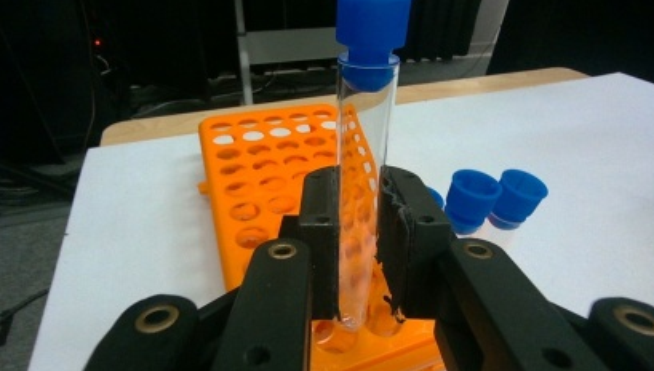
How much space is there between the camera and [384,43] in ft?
0.210

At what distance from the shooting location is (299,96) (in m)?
1.980

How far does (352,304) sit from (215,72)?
2172 millimetres

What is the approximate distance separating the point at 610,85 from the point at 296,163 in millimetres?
570

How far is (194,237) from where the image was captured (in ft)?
0.838

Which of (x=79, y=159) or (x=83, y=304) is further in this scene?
(x=79, y=159)

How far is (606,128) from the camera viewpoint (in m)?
0.425

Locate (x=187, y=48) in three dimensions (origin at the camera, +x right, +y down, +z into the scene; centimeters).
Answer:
(-60.6, -59.6, 150.7)

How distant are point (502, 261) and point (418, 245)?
16 millimetres

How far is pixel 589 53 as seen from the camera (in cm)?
108.3

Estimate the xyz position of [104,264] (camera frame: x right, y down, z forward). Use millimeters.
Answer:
(-150, 54, 233)

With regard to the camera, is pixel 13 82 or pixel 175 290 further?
pixel 13 82

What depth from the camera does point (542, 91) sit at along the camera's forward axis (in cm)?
51.1

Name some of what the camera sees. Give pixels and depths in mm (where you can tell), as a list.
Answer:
- clear tube (365, 192)
- blue cap (373, 31): 63 mm

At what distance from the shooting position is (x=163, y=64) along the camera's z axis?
5.346ft

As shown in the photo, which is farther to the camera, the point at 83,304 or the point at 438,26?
the point at 438,26

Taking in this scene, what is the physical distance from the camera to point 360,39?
64 millimetres

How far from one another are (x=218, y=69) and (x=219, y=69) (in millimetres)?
11
